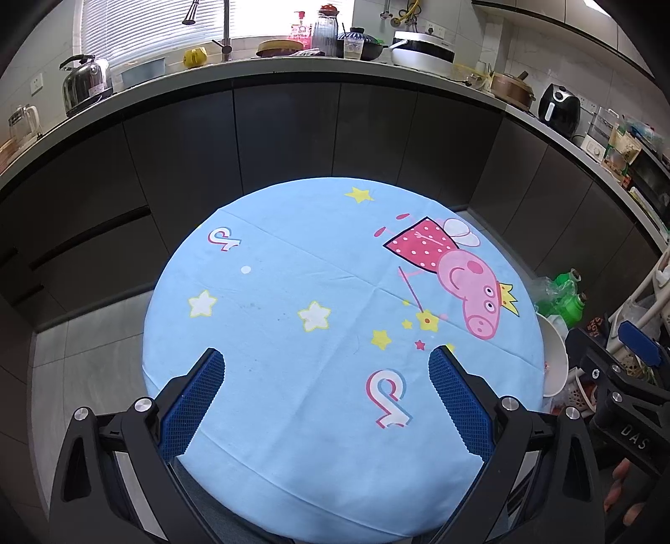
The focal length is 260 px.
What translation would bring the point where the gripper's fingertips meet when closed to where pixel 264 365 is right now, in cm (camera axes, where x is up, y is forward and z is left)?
(-5.0, 11.6, 6.5)

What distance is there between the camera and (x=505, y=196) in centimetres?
118.1

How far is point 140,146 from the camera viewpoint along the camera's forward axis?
20.53 inches

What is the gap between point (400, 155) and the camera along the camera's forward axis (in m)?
0.970

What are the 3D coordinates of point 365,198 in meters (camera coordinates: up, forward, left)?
(0.149, 0.444, -0.066)

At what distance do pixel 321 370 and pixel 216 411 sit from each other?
0.115m

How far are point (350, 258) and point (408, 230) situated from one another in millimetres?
122

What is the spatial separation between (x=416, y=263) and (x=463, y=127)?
1.079 metres

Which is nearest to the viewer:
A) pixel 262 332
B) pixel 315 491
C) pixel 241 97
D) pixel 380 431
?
pixel 315 491

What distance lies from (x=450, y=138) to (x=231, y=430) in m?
1.323

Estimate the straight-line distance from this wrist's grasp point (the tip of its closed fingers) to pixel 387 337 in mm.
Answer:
163

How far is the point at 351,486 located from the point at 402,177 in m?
1.156

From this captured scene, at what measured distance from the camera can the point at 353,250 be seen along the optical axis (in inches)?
14.15

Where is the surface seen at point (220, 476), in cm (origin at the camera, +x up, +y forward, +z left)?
(-17.6, 16.7, 9.8)

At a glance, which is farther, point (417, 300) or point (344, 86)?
point (344, 86)

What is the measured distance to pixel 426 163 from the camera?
41.74 inches

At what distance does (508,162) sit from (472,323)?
134.2 centimetres

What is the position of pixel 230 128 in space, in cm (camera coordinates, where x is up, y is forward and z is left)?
(45.8, 62.9, 29.4)

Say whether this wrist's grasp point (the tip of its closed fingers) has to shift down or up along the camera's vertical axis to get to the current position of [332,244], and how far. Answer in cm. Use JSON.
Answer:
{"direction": "up", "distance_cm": 8.8}

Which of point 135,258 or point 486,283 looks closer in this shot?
point 486,283

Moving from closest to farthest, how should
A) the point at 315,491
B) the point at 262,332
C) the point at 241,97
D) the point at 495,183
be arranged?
the point at 315,491 → the point at 262,332 → the point at 241,97 → the point at 495,183

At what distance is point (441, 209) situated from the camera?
17.71 inches

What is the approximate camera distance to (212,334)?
260 millimetres

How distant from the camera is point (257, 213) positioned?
39.8 centimetres

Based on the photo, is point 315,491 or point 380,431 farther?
point 380,431

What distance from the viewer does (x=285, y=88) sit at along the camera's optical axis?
23.61 inches

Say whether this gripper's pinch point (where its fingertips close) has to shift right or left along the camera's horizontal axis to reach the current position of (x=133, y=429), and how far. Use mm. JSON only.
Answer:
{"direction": "left", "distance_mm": 58}
